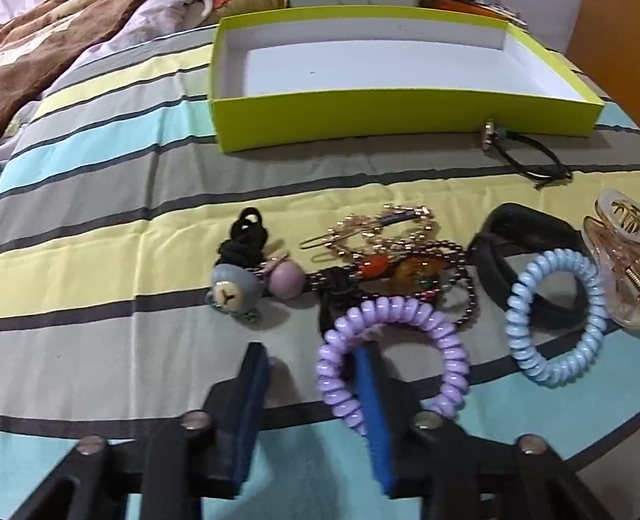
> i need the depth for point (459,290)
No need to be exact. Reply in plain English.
Along the camera's viewing axis, point (459,290) is 142 mm out.
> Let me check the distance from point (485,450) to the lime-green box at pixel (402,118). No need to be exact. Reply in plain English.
As the crow flies, point (485,450) to the lime-green box at pixel (402,118) is 169 mm.
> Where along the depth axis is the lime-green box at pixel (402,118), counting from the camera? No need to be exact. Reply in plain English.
Along the camera's viewing axis, the lime-green box at pixel (402,118) is 183 mm out.
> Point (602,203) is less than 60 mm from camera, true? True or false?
False
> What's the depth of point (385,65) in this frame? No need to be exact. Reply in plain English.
Measured from the camera, point (385,65) is 242 mm away.
